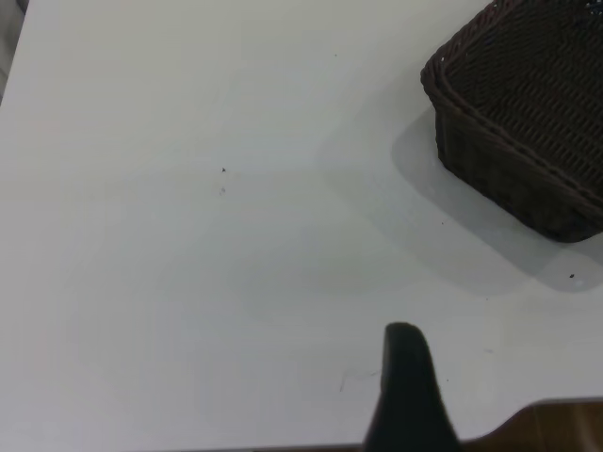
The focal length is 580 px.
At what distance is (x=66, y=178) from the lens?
503mm

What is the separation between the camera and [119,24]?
0.583 metres

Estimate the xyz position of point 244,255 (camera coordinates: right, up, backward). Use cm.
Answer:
(-5.1, -1.8, -46.5)

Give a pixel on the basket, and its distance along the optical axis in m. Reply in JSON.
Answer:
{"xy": [528, 113], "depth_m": 0.503}

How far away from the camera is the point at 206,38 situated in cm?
57.1

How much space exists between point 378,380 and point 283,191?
0.176 meters

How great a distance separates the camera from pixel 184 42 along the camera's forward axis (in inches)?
22.43

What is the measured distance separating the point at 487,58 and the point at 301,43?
0.611 feet

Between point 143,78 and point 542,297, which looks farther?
point 143,78

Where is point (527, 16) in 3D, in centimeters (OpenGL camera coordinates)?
(17.7, 17.5, -47.0)

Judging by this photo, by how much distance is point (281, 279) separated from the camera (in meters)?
0.455

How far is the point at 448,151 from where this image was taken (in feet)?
1.534

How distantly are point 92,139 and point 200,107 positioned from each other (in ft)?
0.326

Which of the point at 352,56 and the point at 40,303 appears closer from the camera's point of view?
the point at 40,303

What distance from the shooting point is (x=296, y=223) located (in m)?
0.477

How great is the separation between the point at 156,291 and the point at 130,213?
0.252 ft

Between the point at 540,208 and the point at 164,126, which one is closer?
the point at 540,208

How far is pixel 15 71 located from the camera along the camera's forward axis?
1.834 ft
